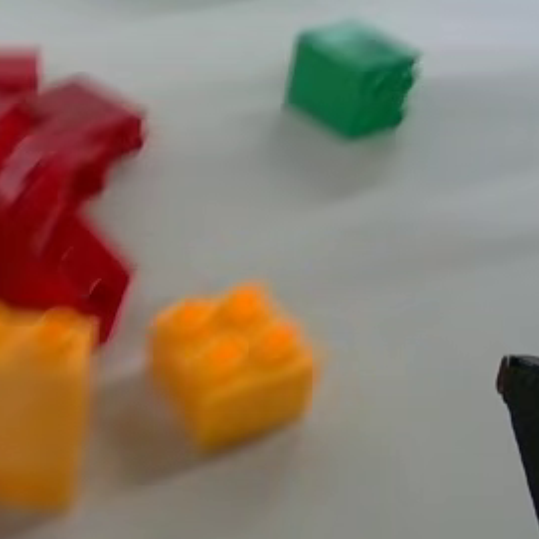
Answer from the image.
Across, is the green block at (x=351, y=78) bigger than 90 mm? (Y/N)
N.
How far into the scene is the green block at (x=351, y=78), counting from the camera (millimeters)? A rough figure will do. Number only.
296
